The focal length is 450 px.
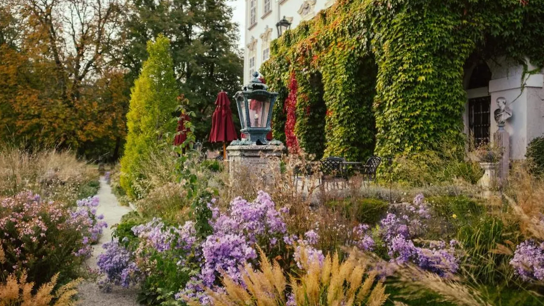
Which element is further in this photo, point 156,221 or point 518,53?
point 518,53

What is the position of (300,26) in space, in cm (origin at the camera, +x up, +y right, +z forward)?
(417, 94, 1493)

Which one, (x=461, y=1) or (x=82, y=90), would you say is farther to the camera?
(x=82, y=90)

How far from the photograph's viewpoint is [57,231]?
13.7ft

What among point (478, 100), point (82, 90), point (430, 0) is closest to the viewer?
point (430, 0)

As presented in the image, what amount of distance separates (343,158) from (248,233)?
6537 millimetres

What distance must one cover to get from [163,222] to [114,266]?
26.1 inches

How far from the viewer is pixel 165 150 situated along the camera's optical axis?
974 cm

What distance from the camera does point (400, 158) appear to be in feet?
28.9

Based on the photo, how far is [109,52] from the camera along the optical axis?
25.8 metres

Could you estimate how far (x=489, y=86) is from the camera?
10.6 m

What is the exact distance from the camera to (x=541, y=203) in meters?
3.57

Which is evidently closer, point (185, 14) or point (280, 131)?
point (280, 131)

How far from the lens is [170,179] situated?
7.20 m

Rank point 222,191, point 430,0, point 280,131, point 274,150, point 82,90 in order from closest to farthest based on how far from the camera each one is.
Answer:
point 222,191, point 274,150, point 430,0, point 280,131, point 82,90

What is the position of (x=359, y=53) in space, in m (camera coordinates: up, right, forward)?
(2.38, 2.08, 10.89)

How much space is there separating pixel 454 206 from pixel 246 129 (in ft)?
12.7

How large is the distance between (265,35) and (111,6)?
9856 mm

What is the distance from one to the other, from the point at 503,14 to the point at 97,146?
26338mm

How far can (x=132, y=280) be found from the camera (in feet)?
15.1

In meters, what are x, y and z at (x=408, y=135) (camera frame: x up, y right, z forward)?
(0.36, 2.71, 9.19)

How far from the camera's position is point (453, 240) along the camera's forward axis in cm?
381

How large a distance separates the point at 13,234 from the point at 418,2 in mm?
8089
